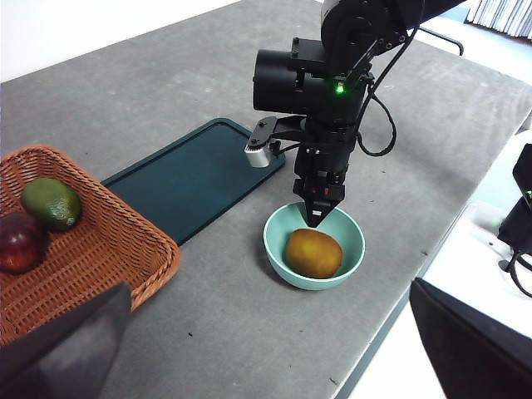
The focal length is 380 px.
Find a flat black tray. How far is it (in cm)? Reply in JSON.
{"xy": [192, 178], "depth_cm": 57.3}
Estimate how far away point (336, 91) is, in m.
0.361
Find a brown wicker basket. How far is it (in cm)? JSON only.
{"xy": [92, 250], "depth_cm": 46.5}
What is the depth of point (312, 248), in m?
0.446
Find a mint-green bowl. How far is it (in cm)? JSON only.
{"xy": [272, 241], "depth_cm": 47.1}
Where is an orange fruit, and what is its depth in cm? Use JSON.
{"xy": [313, 253], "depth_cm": 44.3}
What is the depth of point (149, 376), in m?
0.381
